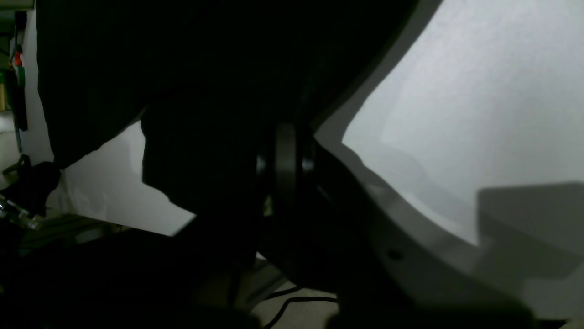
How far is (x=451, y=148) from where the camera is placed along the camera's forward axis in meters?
0.085

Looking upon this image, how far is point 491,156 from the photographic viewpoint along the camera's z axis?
78 millimetres

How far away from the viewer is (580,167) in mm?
67

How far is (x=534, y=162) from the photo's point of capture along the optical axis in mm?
72

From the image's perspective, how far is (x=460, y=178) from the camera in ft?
0.276

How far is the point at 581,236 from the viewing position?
6.9 cm

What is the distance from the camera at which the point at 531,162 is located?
72 millimetres
